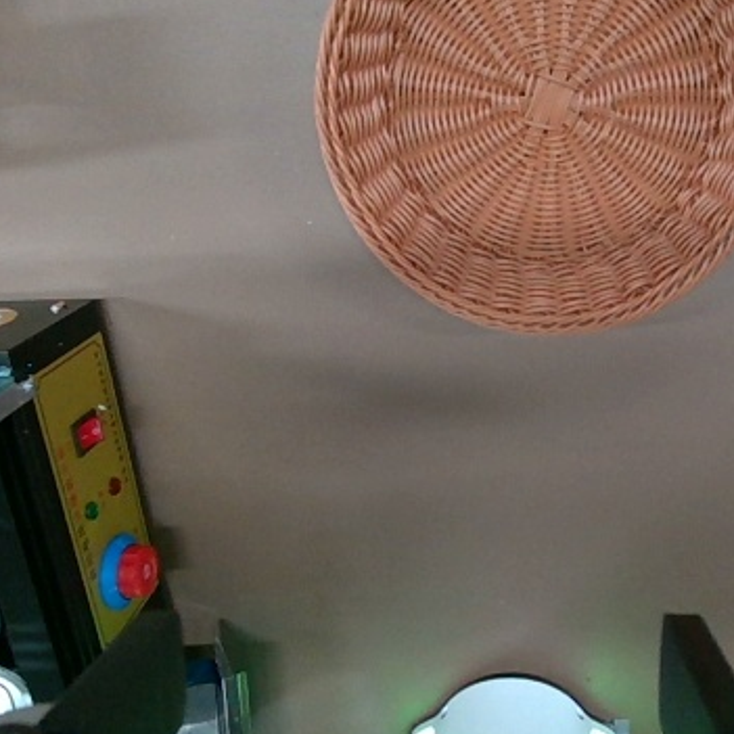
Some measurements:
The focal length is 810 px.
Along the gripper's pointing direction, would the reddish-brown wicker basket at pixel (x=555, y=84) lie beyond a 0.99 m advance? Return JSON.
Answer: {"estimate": false}
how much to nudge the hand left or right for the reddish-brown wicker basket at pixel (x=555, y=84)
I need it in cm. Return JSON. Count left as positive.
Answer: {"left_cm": -5.8}
